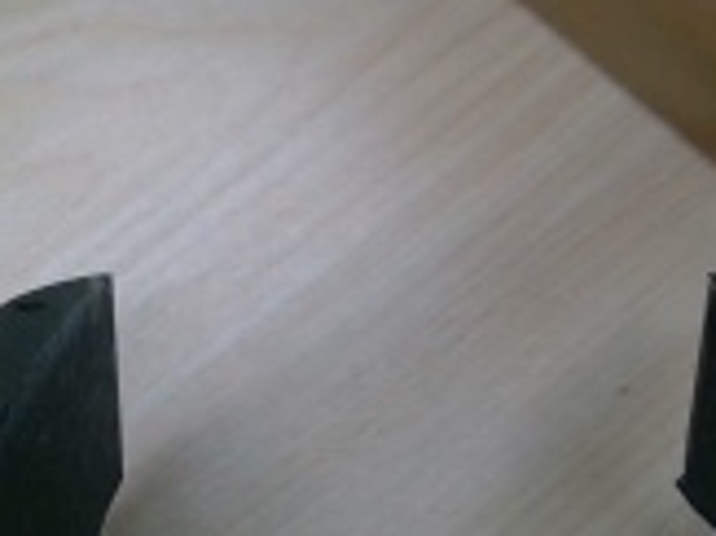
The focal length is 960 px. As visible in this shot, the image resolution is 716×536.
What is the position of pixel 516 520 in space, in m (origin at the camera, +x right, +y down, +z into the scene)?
(0.018, 0.030, 0.111)

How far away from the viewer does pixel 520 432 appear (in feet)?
0.38

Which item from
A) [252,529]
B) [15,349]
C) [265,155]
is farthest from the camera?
[265,155]

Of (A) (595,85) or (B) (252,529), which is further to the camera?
(A) (595,85)

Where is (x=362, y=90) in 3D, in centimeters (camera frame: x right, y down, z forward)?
(0.0, -2.6, 14.2)

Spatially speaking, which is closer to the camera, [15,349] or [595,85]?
[15,349]

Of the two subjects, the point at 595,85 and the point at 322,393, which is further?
the point at 595,85

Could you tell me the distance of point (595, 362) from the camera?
0.12 m

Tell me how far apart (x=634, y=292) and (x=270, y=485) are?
0.179 feet

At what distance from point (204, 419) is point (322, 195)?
36 millimetres

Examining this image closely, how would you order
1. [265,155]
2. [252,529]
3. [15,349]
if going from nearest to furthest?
[15,349] → [252,529] → [265,155]

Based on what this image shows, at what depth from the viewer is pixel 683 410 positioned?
11.9cm

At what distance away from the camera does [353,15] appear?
0.15 meters

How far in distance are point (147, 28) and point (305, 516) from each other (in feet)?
0.26

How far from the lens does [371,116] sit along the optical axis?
139 millimetres

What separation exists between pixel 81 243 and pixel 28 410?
0.06m

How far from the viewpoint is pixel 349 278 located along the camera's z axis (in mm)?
126

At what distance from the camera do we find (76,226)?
0.13 m

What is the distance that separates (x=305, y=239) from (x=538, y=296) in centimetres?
3.2

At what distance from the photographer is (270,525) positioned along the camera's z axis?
0.11 meters

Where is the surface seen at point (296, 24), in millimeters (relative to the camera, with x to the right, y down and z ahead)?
(-10, -37, 147)

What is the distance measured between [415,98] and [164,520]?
70 mm

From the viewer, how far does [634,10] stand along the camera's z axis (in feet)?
0.44
